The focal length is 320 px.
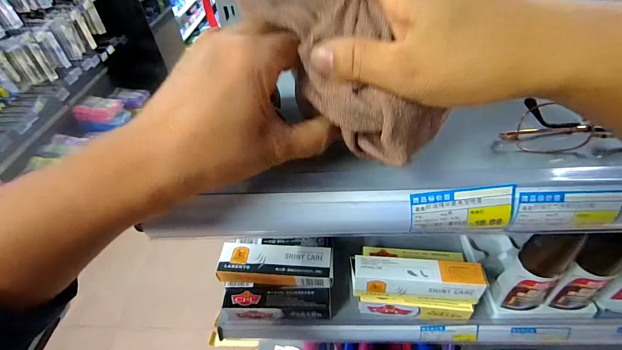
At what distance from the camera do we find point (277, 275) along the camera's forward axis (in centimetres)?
39.0

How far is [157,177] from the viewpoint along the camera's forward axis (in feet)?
0.51

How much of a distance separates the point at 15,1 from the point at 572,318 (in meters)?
2.40

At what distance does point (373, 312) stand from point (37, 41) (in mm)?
2227

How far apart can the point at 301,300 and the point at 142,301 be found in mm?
2071

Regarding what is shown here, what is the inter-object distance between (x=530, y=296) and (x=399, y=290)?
14.4 cm

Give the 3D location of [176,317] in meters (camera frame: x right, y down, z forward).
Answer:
(-0.921, 0.980, 2.192)

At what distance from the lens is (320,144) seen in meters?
0.20

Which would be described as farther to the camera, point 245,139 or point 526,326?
point 526,326

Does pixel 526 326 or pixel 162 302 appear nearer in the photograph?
pixel 526 326

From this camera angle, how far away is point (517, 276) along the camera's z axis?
34.6 cm

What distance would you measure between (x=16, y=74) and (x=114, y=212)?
2.15 metres

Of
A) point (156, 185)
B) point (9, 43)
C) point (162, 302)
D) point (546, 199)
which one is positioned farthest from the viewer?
point (162, 302)

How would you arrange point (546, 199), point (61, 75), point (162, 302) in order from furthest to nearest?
point (162, 302) → point (61, 75) → point (546, 199)

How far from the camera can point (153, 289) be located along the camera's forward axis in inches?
82.70

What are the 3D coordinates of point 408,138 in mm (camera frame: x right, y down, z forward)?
(57, -21, 186)

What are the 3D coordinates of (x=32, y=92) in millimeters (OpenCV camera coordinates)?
(-1551, -459, 1780)

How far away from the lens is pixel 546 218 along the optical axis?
0.23 meters

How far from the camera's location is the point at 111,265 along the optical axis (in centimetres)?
186.2

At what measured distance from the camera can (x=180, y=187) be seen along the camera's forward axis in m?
0.16

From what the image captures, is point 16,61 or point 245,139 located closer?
point 245,139

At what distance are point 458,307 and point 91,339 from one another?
1901 millimetres

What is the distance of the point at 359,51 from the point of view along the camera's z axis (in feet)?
0.53
